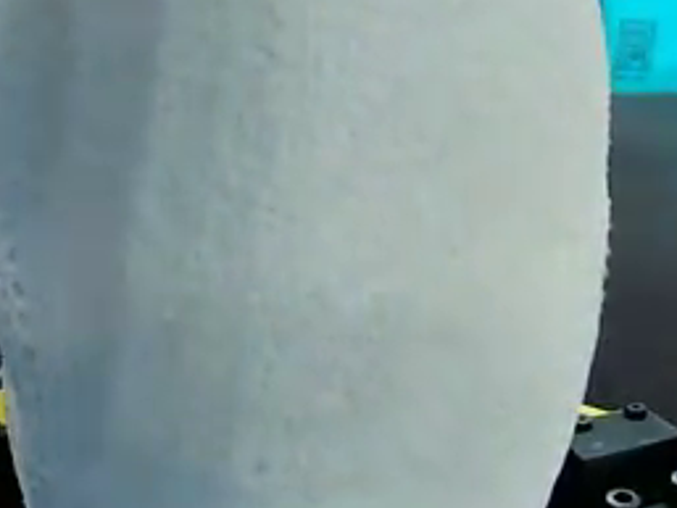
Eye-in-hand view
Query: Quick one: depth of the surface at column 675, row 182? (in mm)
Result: 258 mm
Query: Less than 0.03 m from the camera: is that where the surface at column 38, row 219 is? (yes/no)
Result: no
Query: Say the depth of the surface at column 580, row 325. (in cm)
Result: 6 cm
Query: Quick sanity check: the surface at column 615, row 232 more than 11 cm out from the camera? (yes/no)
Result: yes
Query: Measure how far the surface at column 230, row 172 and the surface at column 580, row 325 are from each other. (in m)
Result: 0.04 m
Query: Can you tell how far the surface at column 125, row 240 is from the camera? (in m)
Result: 0.04 m
